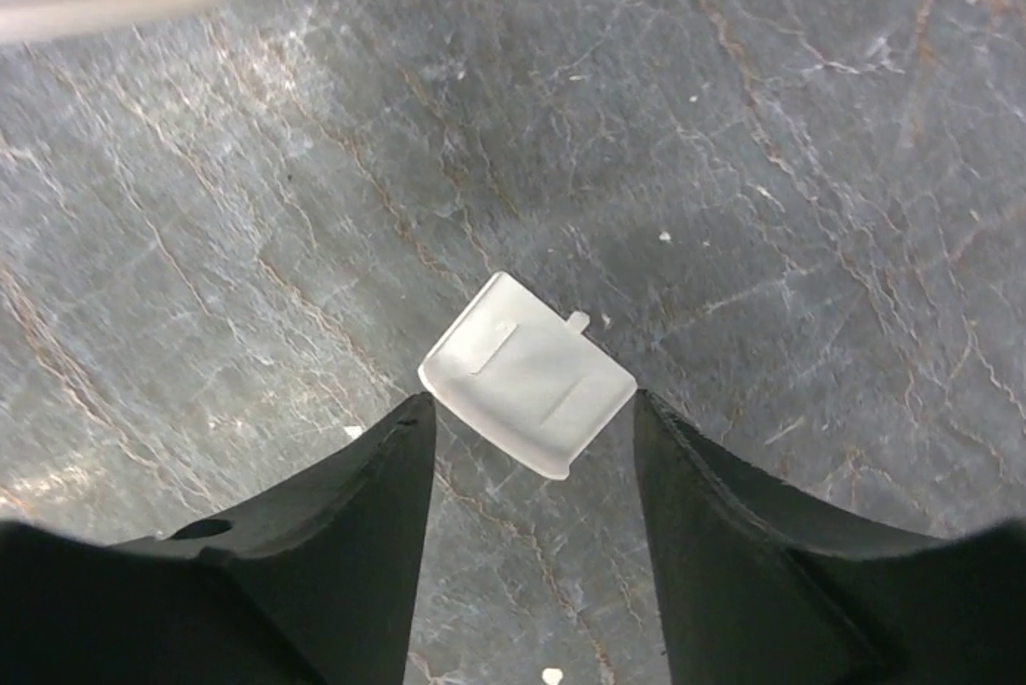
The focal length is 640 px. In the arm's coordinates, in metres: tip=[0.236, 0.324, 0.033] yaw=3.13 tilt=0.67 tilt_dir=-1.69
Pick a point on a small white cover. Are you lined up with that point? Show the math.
Small white cover: at (522, 378)
Spot straight below the gripper: (528, 381)
Offset right in the picture ≈ -0.001 m
Offset up in the picture ≈ 0.001 m
Picture right, in the arm's axes = (cos(yaw), sin(yaw)) = (cos(3.13), sin(3.13)) = (-1.000, 0.012)
Picture up, in the arm's axes = (-sin(yaw), cos(yaw)) = (-0.012, -1.000)
Move = offset right × picture right + offset up × picture up = -0.001 × (-1.000, 0.012) + 0.001 × (-0.012, -1.000) = (0.001, -0.001) m
New position = tip + move = (0.236, 0.324) + (0.001, -0.001) = (0.237, 0.323) m
Length of the move = √(0.001² + (-0.001)²) = 0.001 m
Lined up (within 0.02 m)? 0.001 < 0.02, so yes
